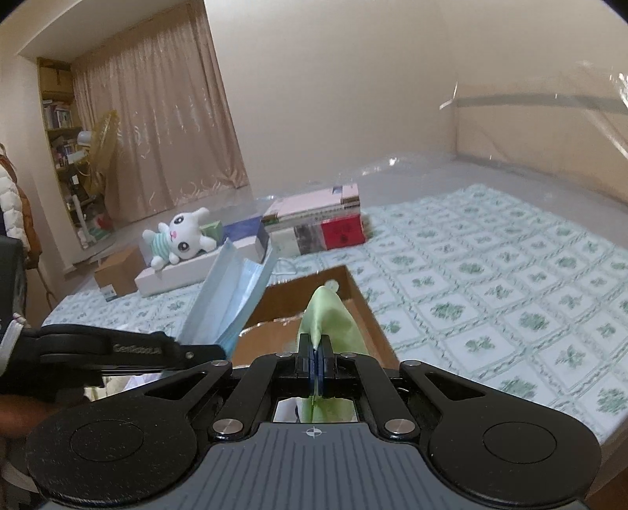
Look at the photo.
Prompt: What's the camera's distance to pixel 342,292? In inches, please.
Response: 18.8 inches

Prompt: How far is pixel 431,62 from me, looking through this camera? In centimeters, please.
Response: 126.2 centimeters

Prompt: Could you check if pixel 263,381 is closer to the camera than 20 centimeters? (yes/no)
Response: yes

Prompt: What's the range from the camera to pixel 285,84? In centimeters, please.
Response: 127.6 centimeters

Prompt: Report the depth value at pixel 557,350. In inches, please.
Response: 10.5 inches

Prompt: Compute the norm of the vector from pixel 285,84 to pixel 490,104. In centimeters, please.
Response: 103.5 centimeters

